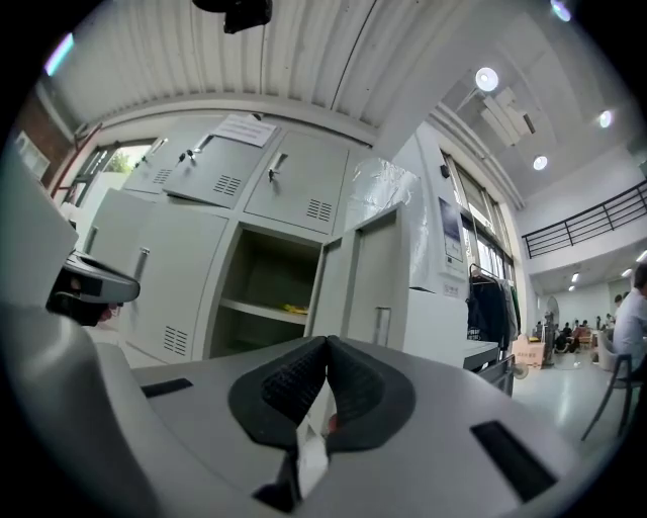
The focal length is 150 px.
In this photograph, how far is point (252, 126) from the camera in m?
0.454

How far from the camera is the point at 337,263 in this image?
0.357m

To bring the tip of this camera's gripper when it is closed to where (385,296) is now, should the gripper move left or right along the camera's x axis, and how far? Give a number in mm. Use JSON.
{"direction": "right", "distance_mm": 87}

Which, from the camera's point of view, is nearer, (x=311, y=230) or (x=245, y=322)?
(x=311, y=230)

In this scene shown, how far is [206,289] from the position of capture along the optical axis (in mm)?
321

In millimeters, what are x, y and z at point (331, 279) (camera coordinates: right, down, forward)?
(9, 43, 362)

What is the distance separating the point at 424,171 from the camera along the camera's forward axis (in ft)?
5.034

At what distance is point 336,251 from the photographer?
37.8 centimetres

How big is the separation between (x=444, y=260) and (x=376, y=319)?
55.36 inches

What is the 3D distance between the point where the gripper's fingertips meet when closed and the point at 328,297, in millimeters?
241

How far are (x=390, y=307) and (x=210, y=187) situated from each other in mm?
543

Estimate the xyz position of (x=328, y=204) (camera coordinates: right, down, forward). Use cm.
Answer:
(0.2, -17.9, 46.7)

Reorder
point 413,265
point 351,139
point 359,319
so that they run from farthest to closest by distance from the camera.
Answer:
point 351,139
point 413,265
point 359,319

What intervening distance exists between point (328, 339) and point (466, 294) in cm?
180.0

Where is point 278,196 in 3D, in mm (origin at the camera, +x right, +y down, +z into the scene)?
(-147, -195, 429)

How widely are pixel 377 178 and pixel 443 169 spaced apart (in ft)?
6.433

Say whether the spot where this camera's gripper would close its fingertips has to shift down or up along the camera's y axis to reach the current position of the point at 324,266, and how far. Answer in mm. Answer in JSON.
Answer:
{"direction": "up", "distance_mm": 39}

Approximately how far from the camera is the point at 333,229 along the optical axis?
450 mm

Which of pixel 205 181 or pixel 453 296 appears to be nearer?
pixel 205 181

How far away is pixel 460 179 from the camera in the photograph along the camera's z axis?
2504mm

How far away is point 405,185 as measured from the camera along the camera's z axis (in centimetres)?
70.4

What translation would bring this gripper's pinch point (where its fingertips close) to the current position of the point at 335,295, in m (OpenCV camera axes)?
(0.022, 0.015, 0.194)

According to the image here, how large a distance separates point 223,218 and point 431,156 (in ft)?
8.811

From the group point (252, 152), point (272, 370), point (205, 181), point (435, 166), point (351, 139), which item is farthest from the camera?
point (435, 166)

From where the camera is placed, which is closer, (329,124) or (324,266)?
(324,266)

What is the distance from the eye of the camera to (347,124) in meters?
1.175

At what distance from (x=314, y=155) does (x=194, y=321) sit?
0.650 metres
